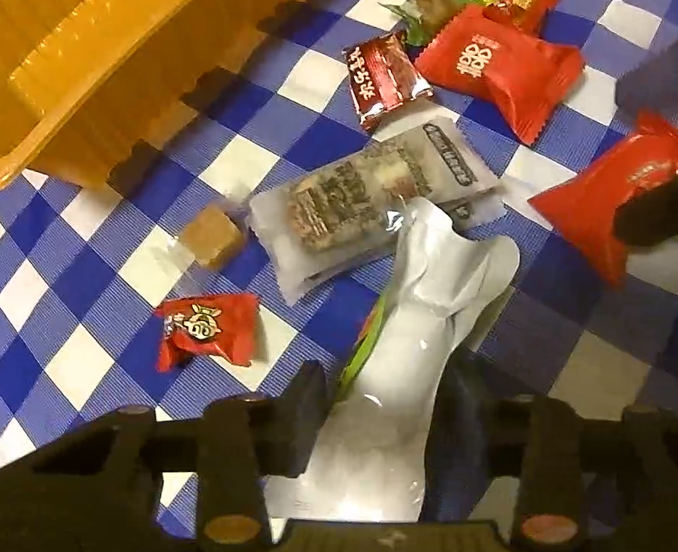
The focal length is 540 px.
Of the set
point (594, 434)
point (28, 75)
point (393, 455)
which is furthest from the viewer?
point (28, 75)

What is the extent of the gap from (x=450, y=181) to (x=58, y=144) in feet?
0.51

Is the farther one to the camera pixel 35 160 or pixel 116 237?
pixel 116 237

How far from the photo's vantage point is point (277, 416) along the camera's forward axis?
0.356 feet

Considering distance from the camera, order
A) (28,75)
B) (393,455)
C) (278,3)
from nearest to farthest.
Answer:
(393,455) → (278,3) → (28,75)

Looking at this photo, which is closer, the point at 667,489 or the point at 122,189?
the point at 667,489

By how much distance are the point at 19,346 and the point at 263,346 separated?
0.12 meters

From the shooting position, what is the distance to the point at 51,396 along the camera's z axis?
0.20 m

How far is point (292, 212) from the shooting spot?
19.2 centimetres

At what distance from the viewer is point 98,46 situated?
294 millimetres

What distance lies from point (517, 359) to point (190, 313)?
0.375 feet

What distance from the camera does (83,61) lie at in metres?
0.29

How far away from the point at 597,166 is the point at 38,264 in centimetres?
24.6

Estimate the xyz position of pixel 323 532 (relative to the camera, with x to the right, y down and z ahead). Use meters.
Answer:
(-0.003, 0.032, 0.063)

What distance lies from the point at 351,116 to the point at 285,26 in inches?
2.92

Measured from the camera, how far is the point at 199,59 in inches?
9.53

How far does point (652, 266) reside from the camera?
17.3 centimetres

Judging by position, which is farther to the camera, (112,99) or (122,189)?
(122,189)

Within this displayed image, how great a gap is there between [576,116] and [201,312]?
0.17 meters

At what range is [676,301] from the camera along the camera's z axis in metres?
0.17

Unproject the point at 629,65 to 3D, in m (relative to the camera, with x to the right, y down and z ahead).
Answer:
(0.130, -0.095, 0.206)

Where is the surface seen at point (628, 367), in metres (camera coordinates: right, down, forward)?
(0.097, 0.033, 0.163)

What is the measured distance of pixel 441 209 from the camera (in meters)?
0.18
